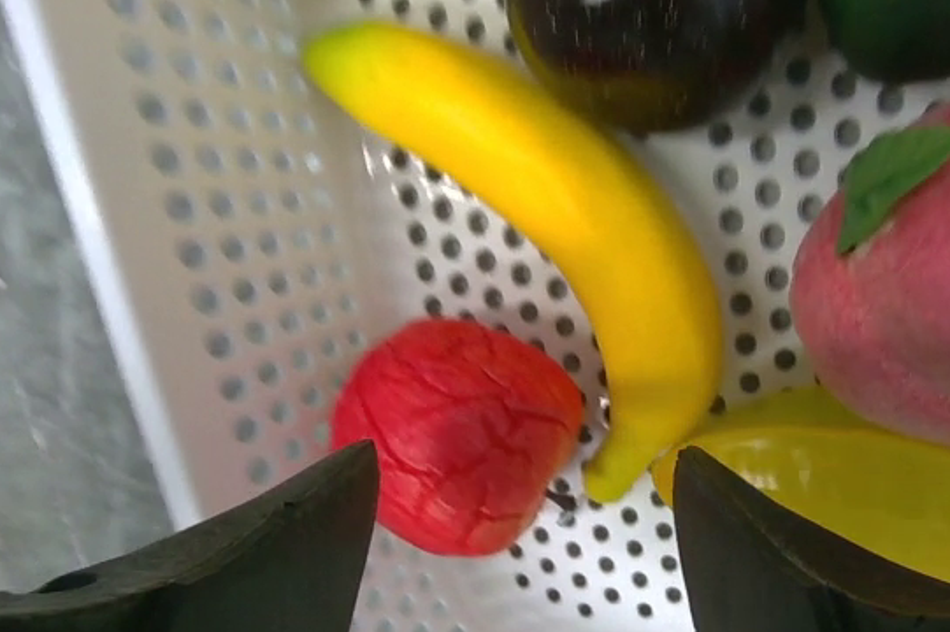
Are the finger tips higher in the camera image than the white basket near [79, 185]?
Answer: No.
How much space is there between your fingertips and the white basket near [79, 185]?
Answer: 113 millimetres.
